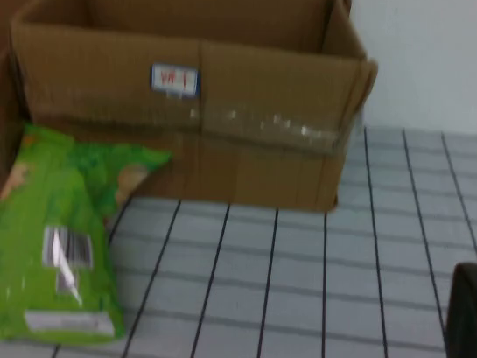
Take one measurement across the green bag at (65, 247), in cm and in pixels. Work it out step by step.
Real size ≈ 15.6 cm
Edges: (41, 340), (92, 144)
Apparent size = sqrt((92 - 41)^2 + (340 - 144)^2) = 203 px
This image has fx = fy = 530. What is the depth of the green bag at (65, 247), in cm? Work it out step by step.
Distance = focal length * real size / apparent size = 530 * 15.6 / 203 = 40.7 cm
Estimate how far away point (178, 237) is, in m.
0.486
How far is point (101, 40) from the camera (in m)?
0.391
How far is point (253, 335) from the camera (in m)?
0.413
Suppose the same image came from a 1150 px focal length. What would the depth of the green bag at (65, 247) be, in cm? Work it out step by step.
Distance = focal length * real size / apparent size = 1150 * 15.6 / 203 = 88.4 cm
